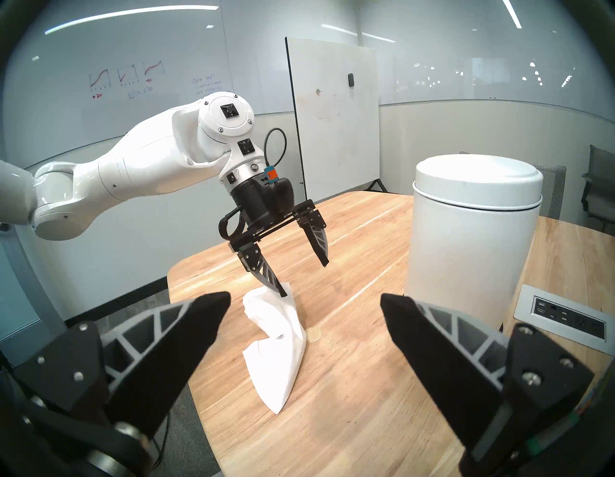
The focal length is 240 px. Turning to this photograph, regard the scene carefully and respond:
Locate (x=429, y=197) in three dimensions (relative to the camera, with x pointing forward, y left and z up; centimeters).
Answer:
(28.2, -15.7, 4.4)

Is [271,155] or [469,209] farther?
[271,155]

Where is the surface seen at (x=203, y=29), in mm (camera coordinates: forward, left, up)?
(1500, 765, 1547)

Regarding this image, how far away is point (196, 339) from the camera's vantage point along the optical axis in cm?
8.1

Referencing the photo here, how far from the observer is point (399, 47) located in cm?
226.1

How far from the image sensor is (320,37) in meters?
2.170

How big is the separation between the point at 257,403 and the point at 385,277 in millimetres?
360

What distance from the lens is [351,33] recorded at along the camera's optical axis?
94.65 inches

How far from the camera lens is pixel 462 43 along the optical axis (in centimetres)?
179.4

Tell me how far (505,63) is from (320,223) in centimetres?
263.8

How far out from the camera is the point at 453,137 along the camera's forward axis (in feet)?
7.366

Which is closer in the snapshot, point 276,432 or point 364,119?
point 276,432

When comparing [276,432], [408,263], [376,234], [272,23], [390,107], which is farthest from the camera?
[390,107]

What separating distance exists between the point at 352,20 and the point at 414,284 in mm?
3276

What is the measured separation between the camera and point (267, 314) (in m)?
0.438

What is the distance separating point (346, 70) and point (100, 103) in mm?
2111

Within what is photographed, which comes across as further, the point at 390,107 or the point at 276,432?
the point at 390,107

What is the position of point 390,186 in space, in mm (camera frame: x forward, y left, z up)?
(2995, -1136, 601)

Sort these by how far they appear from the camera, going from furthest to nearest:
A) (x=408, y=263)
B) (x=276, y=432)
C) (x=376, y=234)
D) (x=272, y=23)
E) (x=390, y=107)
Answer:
(x=390, y=107) > (x=272, y=23) > (x=376, y=234) > (x=408, y=263) > (x=276, y=432)

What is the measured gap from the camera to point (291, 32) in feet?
6.426

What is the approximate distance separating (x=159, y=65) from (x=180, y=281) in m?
1.684

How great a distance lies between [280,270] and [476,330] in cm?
54.7

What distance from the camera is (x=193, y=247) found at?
1988 millimetres
